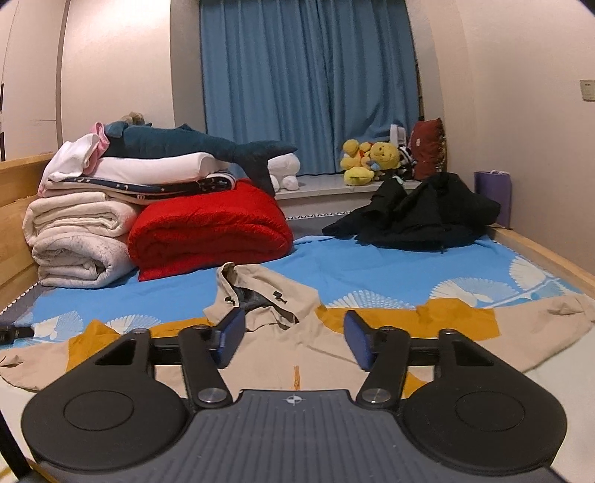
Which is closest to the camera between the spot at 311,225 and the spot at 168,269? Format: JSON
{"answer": "spot at 168,269"}

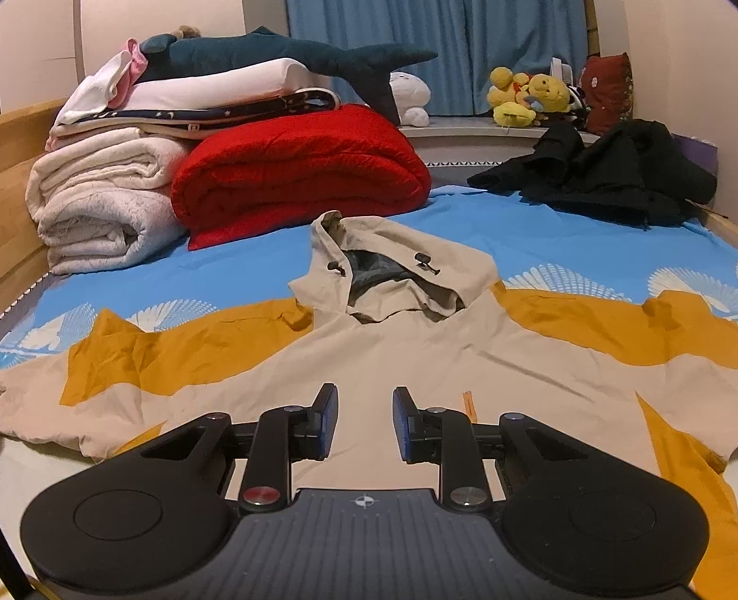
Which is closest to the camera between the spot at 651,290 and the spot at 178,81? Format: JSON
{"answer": "spot at 651,290"}

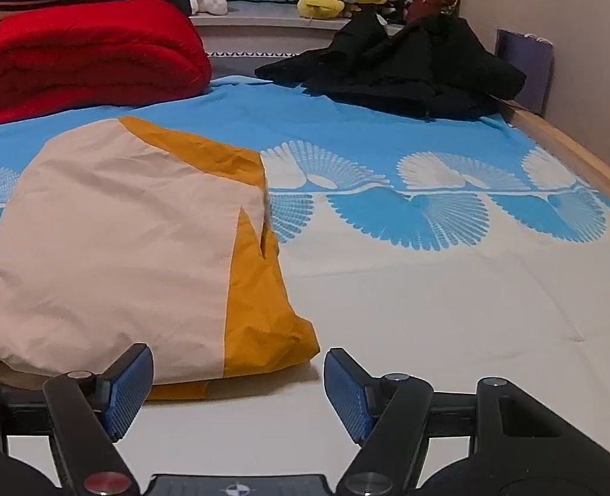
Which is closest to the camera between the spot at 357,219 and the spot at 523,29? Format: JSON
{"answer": "spot at 357,219"}

